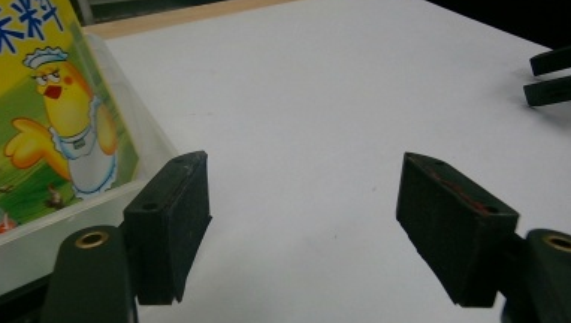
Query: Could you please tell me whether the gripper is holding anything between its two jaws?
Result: No, nothing.
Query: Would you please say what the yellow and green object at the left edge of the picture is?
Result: It looks like a printed package with a cartoon bird in an apron on it.
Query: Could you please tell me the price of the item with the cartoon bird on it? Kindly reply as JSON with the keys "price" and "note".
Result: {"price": null, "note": "The price can't be told from this photo."}
Query: How far does the camera sit from the spot at 127,29, in mm?
Result: 417 mm
Query: Which is closer: the point at 24,118, the tub wall at 132,118?
Result: the point at 24,118
Query: Report the depth value at the spot at 365,77. I need it in mm.
Result: 354 mm
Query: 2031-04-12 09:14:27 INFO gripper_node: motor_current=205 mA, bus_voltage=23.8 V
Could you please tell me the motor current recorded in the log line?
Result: 205 mA
